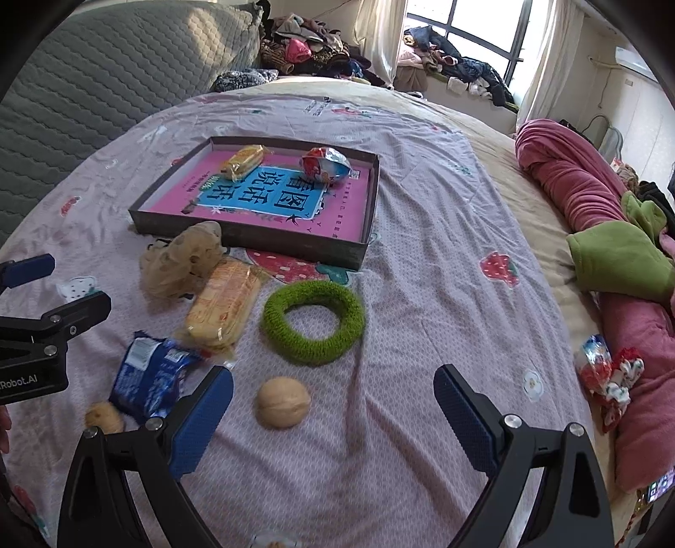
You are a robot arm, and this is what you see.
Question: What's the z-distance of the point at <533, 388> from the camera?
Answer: 18.5 cm from the camera.

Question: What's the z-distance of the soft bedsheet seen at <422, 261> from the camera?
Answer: 27.5 cm from the camera.

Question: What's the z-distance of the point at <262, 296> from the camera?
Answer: 22.4 cm from the camera.

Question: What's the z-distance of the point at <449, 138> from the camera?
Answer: 59.2 cm from the camera.

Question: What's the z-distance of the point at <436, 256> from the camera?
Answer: 27.9 cm from the camera.

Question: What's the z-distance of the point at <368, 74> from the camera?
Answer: 150.2 cm from the camera.

